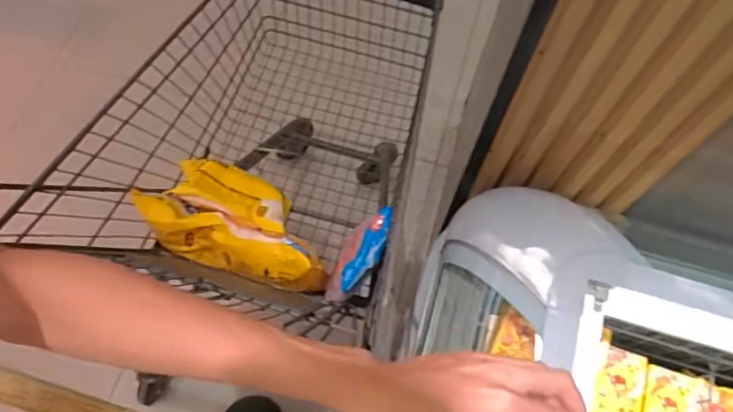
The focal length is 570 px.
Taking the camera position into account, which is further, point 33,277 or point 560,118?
point 560,118

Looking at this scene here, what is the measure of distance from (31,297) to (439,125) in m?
1.357

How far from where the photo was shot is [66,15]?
1871 millimetres

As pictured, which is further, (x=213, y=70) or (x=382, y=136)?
(x=382, y=136)

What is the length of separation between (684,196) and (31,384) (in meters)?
0.742

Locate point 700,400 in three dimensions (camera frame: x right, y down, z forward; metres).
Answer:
(0.507, 0.294, 0.860)

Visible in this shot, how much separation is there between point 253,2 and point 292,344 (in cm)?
81.3

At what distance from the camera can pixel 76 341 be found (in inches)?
15.06

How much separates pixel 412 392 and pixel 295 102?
0.850 meters

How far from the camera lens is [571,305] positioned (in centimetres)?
60.0

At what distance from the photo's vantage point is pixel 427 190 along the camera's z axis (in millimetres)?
1562

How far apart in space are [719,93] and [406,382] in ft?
1.370

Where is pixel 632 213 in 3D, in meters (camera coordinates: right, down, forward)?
(0.356, 0.010, 0.760)

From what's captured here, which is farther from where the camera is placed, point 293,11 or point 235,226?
point 293,11

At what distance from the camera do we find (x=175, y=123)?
949 millimetres

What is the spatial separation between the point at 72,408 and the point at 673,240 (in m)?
0.703

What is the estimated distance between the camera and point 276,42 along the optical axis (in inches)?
45.88

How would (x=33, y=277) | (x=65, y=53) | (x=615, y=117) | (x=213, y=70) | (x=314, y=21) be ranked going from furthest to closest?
1. (x=65, y=53)
2. (x=314, y=21)
3. (x=213, y=70)
4. (x=615, y=117)
5. (x=33, y=277)

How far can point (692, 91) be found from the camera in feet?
1.827

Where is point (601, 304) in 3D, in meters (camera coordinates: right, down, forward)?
(0.258, 0.108, 0.623)

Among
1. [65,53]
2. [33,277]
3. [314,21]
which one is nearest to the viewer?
[33,277]

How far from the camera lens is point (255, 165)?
1.153 metres

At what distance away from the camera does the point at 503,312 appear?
2.793 ft
